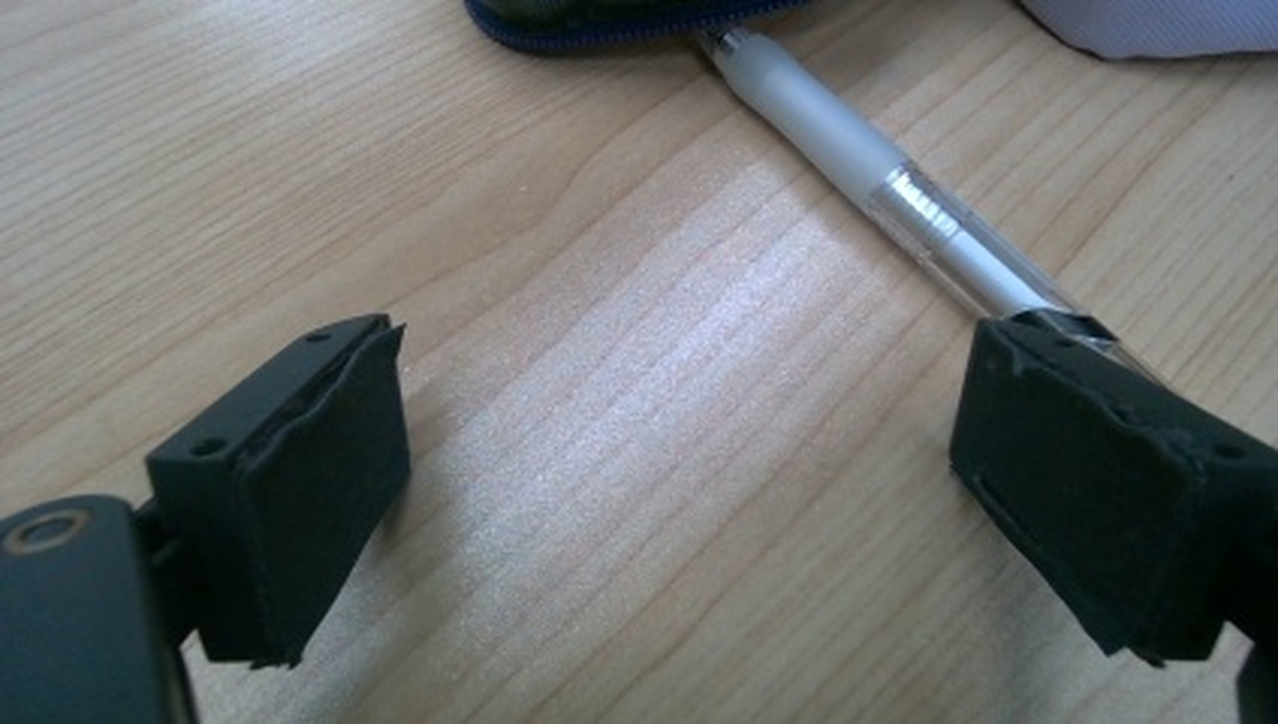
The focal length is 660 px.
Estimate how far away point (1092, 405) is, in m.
0.068
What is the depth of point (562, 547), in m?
0.095
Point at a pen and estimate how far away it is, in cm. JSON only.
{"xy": [993, 279], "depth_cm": 10.5}
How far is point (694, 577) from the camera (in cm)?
9.4
